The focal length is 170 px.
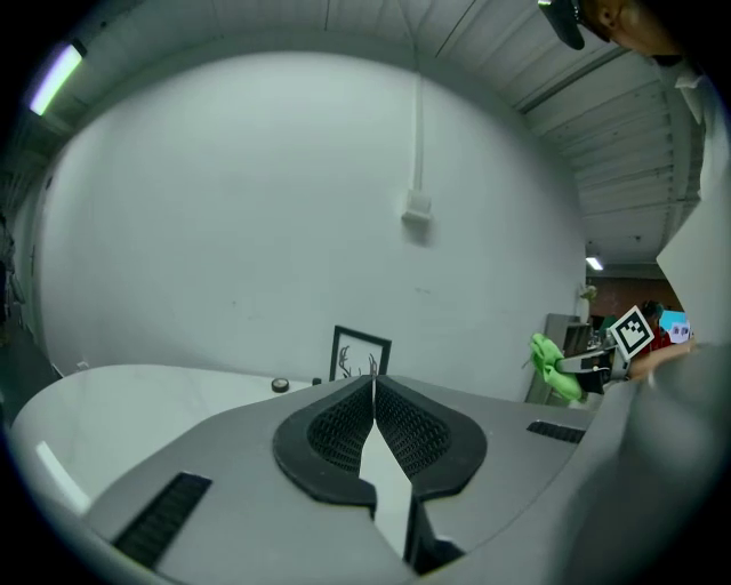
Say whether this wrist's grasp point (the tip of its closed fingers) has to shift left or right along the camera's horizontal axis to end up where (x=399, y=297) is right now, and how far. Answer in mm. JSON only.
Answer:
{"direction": "right", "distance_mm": 85}

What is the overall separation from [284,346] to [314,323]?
4.67 inches

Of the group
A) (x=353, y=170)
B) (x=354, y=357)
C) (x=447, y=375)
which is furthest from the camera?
(x=447, y=375)

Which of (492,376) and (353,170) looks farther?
(492,376)

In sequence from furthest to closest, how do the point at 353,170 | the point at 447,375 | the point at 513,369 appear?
the point at 513,369, the point at 447,375, the point at 353,170

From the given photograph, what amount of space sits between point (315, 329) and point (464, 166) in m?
0.88

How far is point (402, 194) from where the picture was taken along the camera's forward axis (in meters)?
0.54

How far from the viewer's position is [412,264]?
55.9cm

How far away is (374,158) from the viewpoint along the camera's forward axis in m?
0.51

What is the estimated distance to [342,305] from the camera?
51.8cm

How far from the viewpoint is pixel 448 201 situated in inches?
22.82

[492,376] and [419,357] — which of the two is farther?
[492,376]

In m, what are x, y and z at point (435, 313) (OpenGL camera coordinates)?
(0.230, -0.072, -0.587)

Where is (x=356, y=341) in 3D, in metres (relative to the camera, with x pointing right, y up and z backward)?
(-0.032, -0.111, -0.392)

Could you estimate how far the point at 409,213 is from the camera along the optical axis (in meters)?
0.51

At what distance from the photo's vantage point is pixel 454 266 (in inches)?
23.42

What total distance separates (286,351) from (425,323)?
0.47 meters

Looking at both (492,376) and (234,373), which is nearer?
(234,373)

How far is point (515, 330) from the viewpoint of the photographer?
69.6cm

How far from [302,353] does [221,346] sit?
274 mm

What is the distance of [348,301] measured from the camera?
522 mm

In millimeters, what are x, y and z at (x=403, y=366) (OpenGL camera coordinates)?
(115, -253, -567)

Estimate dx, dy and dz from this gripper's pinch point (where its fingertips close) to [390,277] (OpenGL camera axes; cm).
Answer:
(5.4, 10.5, -43.5)

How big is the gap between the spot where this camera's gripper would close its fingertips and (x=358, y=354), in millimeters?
296

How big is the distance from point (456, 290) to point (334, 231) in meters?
0.47

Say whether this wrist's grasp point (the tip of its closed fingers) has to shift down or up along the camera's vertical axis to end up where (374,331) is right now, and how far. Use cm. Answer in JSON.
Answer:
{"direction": "down", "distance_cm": 6.9}

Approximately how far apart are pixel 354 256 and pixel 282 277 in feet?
0.74
